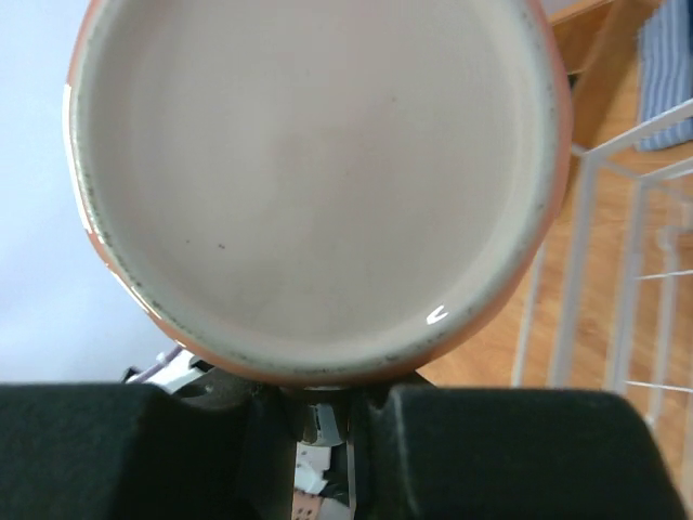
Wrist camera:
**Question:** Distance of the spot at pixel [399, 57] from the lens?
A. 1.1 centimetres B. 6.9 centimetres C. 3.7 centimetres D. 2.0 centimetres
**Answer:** B. 6.9 centimetres

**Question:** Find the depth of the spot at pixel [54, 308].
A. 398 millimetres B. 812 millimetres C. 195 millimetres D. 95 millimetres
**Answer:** B. 812 millimetres

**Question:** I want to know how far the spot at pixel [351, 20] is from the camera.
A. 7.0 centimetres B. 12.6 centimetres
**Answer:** A. 7.0 centimetres

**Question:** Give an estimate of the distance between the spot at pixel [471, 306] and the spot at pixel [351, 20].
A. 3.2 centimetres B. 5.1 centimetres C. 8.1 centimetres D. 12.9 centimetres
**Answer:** B. 5.1 centimetres

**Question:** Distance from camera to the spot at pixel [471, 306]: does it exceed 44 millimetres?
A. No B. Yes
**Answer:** B. Yes

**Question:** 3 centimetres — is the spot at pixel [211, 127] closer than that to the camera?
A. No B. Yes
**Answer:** A. No

